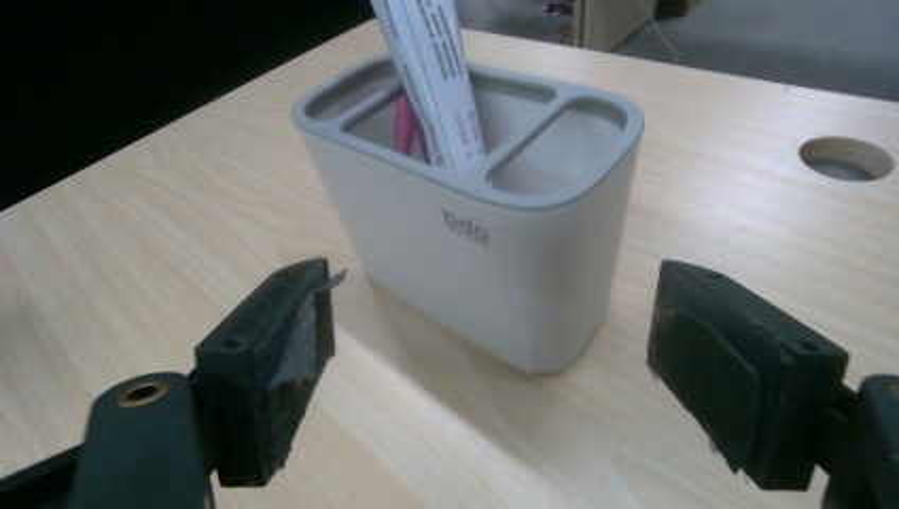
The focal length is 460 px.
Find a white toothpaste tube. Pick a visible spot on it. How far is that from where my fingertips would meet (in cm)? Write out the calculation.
Where the fingertips would meet: pixel (485, 281), depth ~ 11.2 cm
White toothpaste tube: pixel (420, 22), depth ~ 19.4 cm
Forward = object depth - fingertip depth = 19.4 - 11.2 = 8.2 cm
Right of the fingertips ~ -2.1 cm
Down from the fingertips ~ -10.4 cm
Total distance = sqrt(forward**2 + right**2 + down**2) = sqrt(8.2**2 + (-2.1)**2 + (-10.4)**2) = 13.4 cm
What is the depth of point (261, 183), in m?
0.379
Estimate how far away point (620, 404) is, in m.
0.213
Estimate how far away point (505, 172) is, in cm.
21.4
